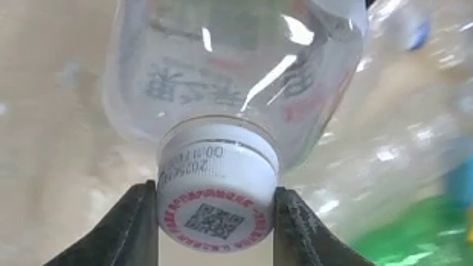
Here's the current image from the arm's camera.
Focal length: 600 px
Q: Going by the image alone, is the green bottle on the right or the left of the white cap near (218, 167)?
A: right
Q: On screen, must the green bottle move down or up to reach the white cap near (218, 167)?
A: up
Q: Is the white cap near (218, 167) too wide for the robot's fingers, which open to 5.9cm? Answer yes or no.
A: no
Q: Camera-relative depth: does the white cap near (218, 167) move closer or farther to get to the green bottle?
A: farther
